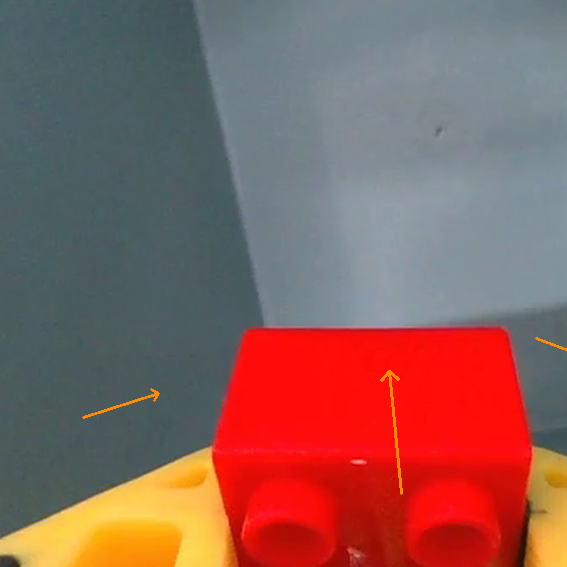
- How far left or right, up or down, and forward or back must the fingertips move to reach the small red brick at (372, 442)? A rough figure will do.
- left: 0 cm; up: 3 cm; back: 2 cm
